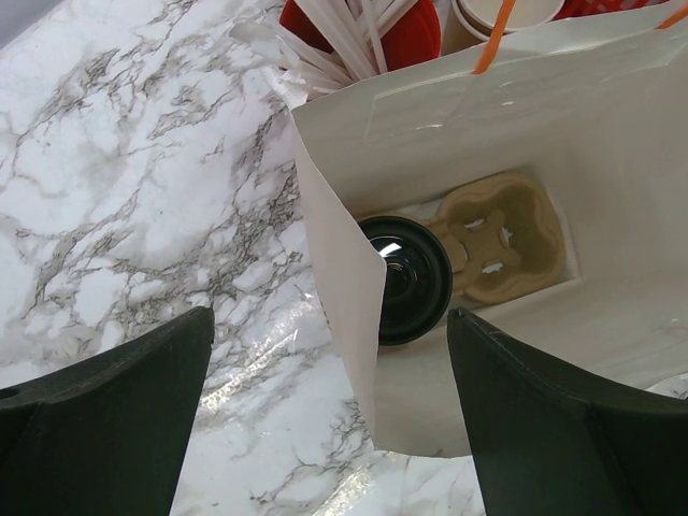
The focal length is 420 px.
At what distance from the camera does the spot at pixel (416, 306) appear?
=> around 27.8 centimeters
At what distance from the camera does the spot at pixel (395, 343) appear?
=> around 28.4 centimeters
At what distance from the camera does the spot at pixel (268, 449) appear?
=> around 38.1 centimeters
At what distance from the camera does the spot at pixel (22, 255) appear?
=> around 39.3 centimeters
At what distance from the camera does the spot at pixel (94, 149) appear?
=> around 40.7 centimeters
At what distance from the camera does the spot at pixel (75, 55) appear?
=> around 41.8 centimeters
